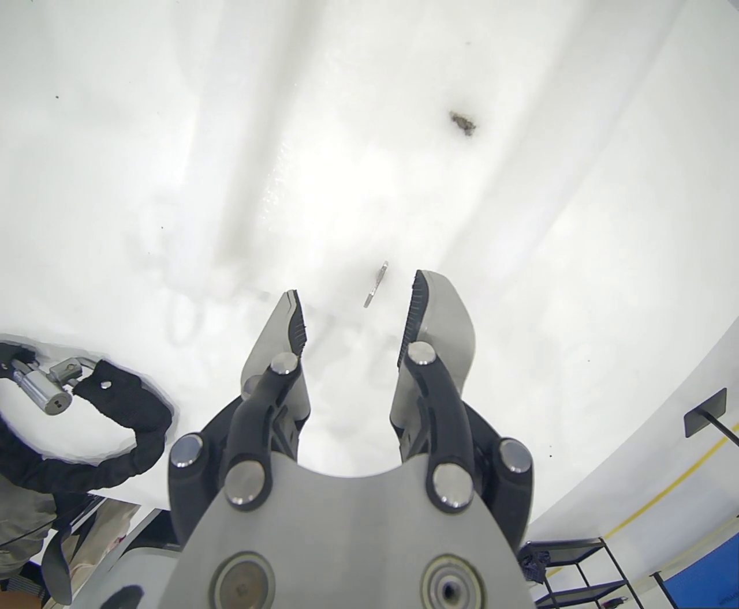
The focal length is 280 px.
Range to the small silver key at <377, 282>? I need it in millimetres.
That's 178 mm.

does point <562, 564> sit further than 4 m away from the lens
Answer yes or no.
no

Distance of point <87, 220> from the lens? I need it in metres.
Looks like 0.167 m.

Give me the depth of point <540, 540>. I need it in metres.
It's about 1.841 m away.

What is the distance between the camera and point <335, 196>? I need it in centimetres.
I'd estimate 15.6 cm.

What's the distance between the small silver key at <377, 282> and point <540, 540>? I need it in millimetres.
~2828 mm

